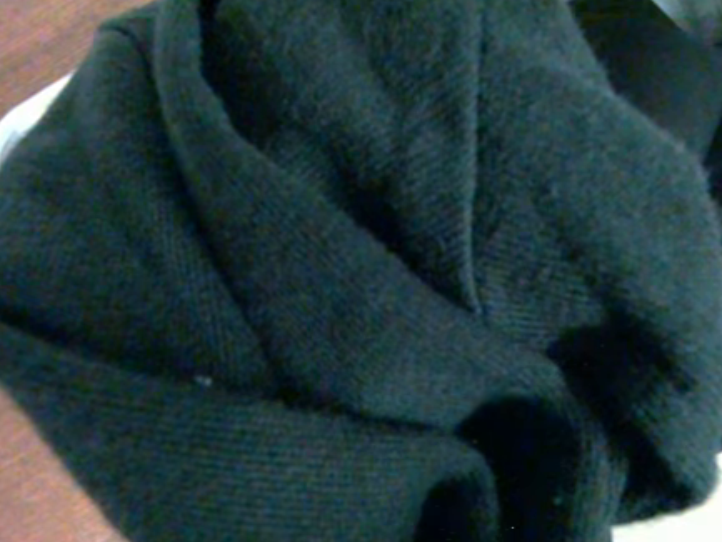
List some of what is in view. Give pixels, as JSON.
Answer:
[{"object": "dark knit garment", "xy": [347, 265]}]

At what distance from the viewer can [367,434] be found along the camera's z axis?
0.219 ft

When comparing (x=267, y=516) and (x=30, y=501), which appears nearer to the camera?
(x=267, y=516)

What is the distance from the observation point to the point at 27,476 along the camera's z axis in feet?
1.189

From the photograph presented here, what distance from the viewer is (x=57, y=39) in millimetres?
340

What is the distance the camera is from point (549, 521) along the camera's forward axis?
6.8 centimetres

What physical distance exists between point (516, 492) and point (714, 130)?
19.0 centimetres

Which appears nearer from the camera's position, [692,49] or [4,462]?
[692,49]

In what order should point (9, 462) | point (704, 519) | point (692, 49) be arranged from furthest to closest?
point (9, 462)
point (704, 519)
point (692, 49)

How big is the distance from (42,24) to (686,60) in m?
0.353

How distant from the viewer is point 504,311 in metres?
0.071

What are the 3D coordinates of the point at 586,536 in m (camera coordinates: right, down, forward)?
(0.028, 0.033, 0.065)

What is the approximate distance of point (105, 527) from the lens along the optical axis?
14.13 inches

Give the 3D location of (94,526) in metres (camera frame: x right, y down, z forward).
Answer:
(-0.168, 0.162, 0.359)

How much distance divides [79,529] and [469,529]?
371 mm

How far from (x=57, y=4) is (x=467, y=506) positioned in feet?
1.252

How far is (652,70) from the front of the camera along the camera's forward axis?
194 mm

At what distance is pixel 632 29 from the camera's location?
20.0 centimetres
